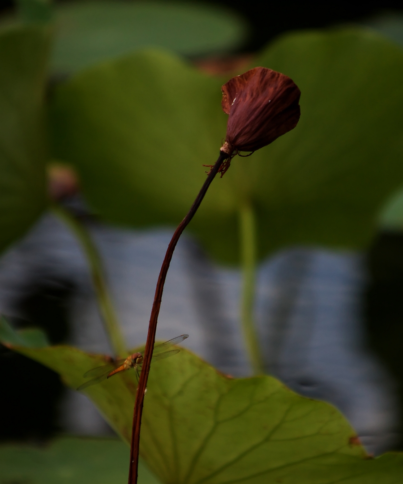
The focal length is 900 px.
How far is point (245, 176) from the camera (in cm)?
88.7
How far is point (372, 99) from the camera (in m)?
0.84
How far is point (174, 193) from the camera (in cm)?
95.6
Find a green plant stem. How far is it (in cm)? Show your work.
Position in the image: (250, 284)
Edge pixels: (246, 202), (254, 373)
Size in the image = √((254 - 246)² + (373 - 202)²) = 171 px
Physical size ≈ 18.0 cm
Distance from the camera = focal length × physical size / size in the image = 900 × 18.0 / 171 = 94.7 cm
